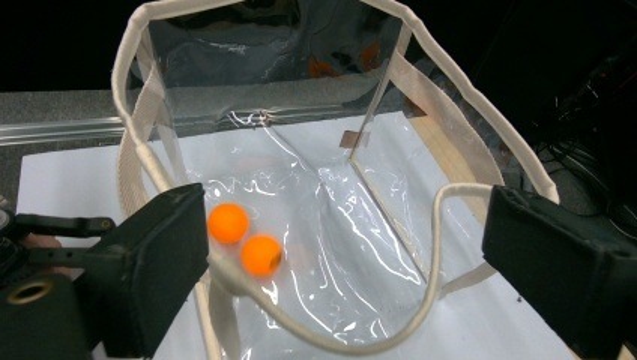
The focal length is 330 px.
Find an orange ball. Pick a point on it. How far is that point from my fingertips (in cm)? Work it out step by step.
Where the fingertips would meet: pixel (343, 204), depth ≈ 11.2 cm
Orange ball: pixel (229, 221), depth ≈ 32.4 cm
Ahead = object depth - fingertip depth = 32.4 - 11.2 = 21.2 cm
Right of the fingertips ≈ -9.6 cm
Down from the fingertips ≈ 3.2 cm
Total distance = sqrt(ahead^2 + right^2 + down^2) = sqrt(21.2^2 + (-9.6)^2 + 3.2^2) = 23.5 cm
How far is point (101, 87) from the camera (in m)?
1.05
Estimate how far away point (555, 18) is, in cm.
110.8
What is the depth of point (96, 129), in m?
1.14
